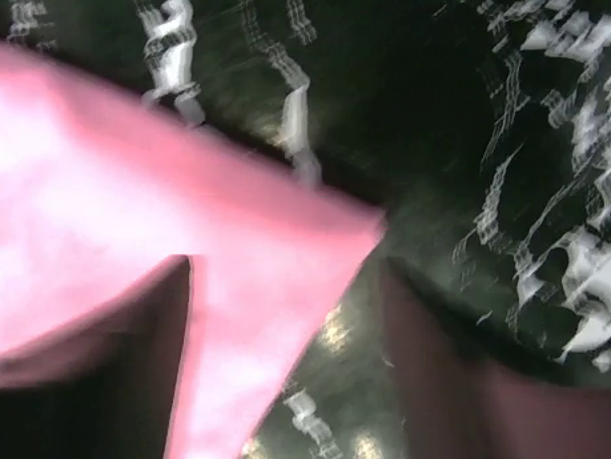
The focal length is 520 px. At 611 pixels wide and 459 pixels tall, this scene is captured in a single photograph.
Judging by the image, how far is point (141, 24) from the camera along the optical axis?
0.589ft

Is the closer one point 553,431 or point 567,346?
point 553,431

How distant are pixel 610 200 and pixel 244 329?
0.418ft

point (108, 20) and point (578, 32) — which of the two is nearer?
point (578, 32)

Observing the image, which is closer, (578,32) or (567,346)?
(578,32)

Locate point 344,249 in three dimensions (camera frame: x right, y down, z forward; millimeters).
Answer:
(13, 6, 174)

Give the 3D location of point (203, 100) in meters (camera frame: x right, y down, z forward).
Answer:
(-0.037, -0.047, 0.185)

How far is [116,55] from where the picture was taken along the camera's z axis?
0.187 m

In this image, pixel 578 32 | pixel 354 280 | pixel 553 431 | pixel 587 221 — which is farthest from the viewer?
pixel 354 280

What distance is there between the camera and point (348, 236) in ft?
0.570

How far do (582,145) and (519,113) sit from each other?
0.80 inches

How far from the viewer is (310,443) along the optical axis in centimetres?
23.7

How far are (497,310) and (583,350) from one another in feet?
0.102

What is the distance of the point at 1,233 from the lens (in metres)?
0.212

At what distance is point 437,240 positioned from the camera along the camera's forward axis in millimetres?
180

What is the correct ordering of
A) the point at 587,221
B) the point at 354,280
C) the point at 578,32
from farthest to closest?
the point at 354,280 > the point at 587,221 > the point at 578,32

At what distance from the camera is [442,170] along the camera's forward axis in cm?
17.0

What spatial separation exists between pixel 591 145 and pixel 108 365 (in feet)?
0.474

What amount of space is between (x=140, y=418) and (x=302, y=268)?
103 mm

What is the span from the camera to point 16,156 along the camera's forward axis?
0.635 ft

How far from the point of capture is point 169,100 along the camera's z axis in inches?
7.41

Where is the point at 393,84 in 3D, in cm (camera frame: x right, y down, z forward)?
(2.8, -4.6, 16.3)

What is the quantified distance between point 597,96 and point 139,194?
0.490 ft
